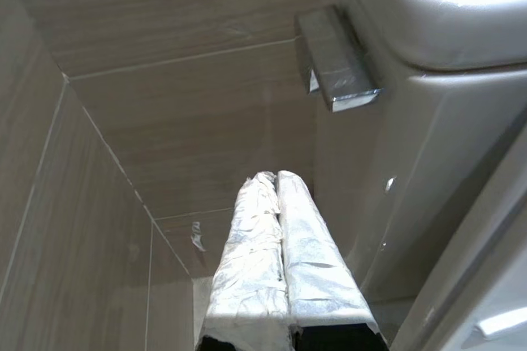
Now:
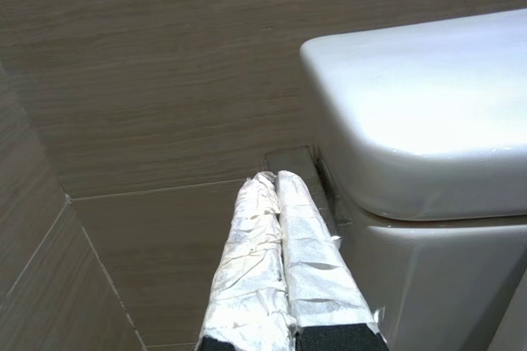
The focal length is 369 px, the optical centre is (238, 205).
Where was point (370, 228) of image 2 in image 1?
[406, 79]
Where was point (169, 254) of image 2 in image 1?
[173, 130]
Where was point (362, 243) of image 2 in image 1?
[398, 96]
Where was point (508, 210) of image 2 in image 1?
out of view
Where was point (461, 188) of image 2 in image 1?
[495, 36]
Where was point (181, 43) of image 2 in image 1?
out of view
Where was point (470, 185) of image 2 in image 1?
[504, 33]
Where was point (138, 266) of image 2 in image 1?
[143, 144]
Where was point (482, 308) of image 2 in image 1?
[487, 145]
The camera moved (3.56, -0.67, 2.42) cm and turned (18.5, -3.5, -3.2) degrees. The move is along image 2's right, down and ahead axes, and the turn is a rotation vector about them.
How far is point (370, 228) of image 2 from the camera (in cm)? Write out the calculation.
Match in image 1: (406, 79)
Lens distortion: small
With the camera's turn undone = (406, 79) rotated by (-18.5, 3.5, 3.2) degrees = (428, 211)
Parallax in x = 428 - 370 = 58 px
Pixels from centre = 428 - 238 = 190 px
Depth = (focal length * move right - pixels from centre * move ahead) / parallax = (369 * 3.56 - 190 * 2.42) / 58 = (1313.64 - 459.8) / 58 = 853.84 / 58 = 14.7 cm
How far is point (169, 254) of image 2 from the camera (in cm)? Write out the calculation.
Match in image 1: (173, 130)
Lens distortion: small
With the camera's turn undone = (173, 130) rotated by (-18.5, 3.5, 3.2) degrees = (198, 248)
Parallax in x = 198 - 169 = 29 px
Pixels from centre = 198 - 238 = -40 px
Depth = (focal length * move right - pixels from centre * move ahead) / parallax = (369 * 3.56 - (-40) * 2.42) / 29 = (1313.64 - (-96.8)) / 29 = 1410.44 / 29 = 48.6 cm
